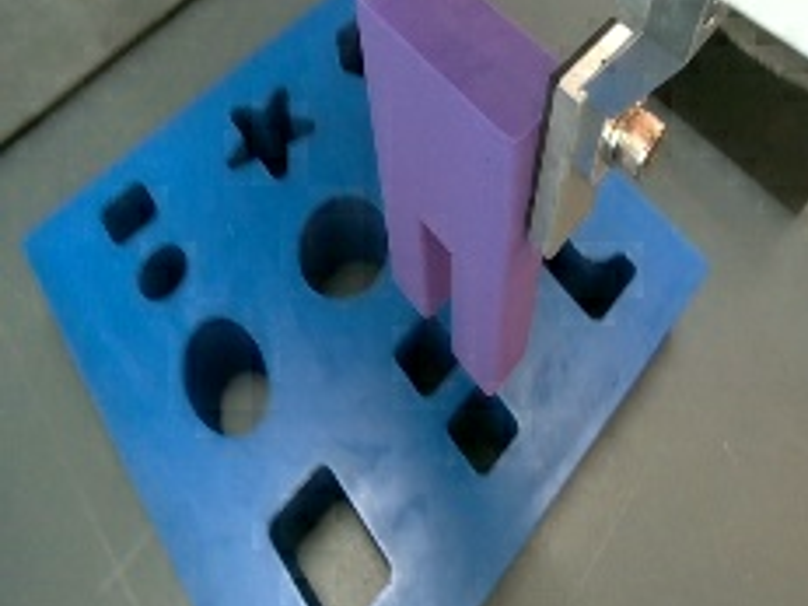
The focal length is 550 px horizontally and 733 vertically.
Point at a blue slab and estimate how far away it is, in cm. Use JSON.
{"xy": [445, 530], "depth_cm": 20.7}
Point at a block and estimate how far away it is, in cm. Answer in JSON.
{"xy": [459, 92], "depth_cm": 12.7}
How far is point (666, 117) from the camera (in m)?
0.35
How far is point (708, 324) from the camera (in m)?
0.29
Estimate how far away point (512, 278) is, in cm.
15.8
